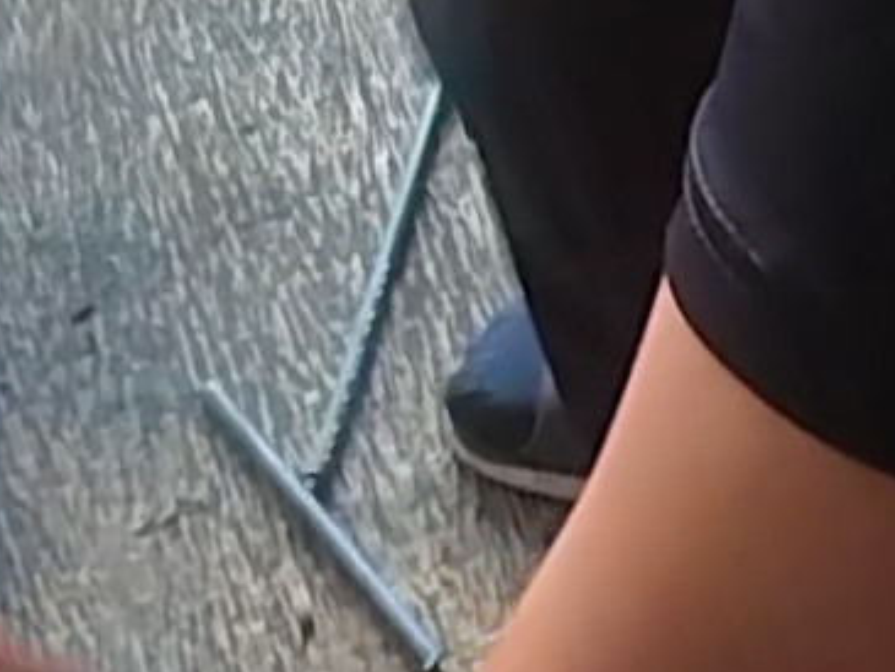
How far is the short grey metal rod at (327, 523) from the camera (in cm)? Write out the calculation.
Edges: (205, 383), (442, 671)
Real span ≈ 18.2 cm
Span in the image = √((442 - 205)² + (671 - 383)²) = 373 px
Focal length ≈ 1510 px
Distance = focal length · real span / span in the image = 1510 · 18.2 / 373 = 73.7 cm
